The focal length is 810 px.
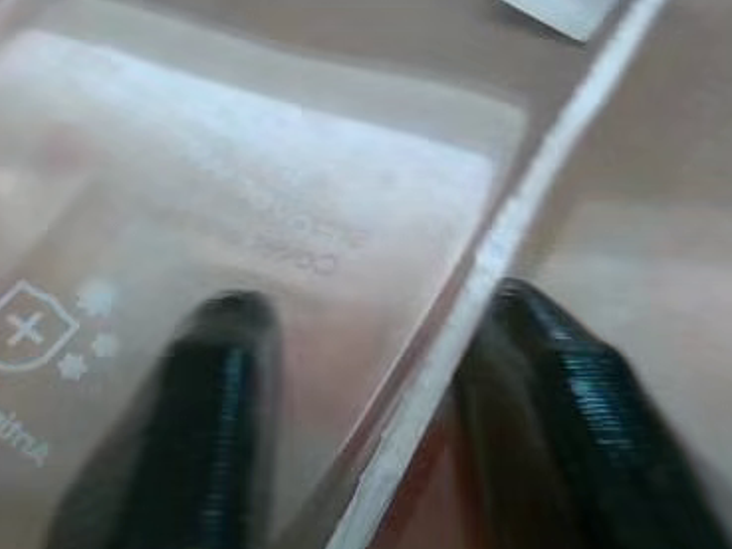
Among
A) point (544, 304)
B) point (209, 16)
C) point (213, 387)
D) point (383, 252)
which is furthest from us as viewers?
point (209, 16)

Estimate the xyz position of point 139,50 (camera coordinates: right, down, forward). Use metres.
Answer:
(-0.042, -0.041, 0.144)

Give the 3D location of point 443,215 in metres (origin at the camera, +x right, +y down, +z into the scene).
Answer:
(0.012, -0.009, 0.126)

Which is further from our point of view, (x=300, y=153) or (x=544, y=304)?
(x=300, y=153)

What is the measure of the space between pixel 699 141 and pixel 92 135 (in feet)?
0.332

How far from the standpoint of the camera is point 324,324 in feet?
0.373

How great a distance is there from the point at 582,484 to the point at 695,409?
2.05 inches

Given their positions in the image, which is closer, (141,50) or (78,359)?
(78,359)

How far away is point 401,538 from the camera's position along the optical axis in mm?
95

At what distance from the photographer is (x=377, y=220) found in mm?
125

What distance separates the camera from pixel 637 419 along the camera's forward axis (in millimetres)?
72

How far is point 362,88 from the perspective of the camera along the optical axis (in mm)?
139

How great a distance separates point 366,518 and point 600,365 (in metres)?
0.035

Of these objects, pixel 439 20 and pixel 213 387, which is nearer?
pixel 213 387

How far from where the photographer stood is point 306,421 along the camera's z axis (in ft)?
0.342

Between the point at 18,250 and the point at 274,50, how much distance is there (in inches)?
2.29

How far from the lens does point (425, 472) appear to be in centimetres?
10.0

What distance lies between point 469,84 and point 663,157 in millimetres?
34

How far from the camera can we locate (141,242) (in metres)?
0.121

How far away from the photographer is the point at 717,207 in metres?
0.130

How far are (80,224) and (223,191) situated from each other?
23mm

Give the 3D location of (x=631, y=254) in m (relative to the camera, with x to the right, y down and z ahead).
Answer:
(0.040, -0.003, 0.123)

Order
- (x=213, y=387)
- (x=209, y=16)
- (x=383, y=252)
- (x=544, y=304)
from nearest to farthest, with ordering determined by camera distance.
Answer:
1. (x=213, y=387)
2. (x=544, y=304)
3. (x=383, y=252)
4. (x=209, y=16)
